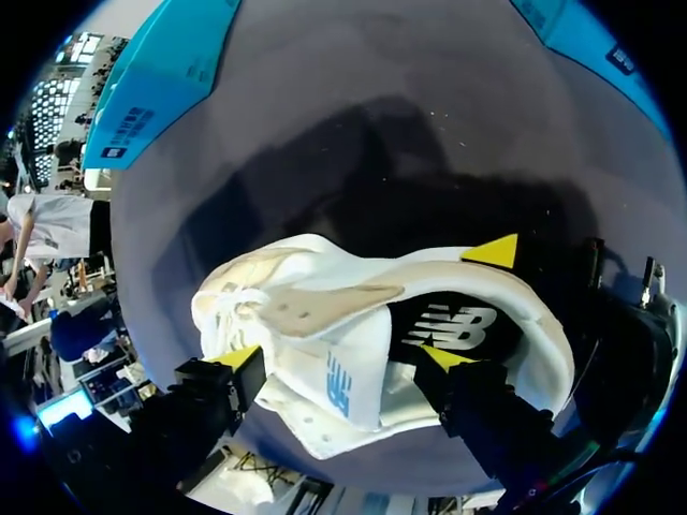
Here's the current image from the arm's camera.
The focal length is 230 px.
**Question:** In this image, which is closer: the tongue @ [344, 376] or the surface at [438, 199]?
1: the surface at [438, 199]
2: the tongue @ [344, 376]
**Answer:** 2

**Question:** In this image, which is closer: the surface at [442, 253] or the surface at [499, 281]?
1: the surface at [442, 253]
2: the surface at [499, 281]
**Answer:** 2

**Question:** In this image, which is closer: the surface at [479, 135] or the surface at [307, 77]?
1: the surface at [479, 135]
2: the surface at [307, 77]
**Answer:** 1

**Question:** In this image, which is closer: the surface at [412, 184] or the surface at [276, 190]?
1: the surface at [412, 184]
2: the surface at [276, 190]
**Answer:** 1

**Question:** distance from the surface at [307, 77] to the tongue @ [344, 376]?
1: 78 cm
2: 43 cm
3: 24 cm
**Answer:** 3

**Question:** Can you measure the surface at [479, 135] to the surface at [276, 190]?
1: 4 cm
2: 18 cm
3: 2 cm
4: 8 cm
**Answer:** 2

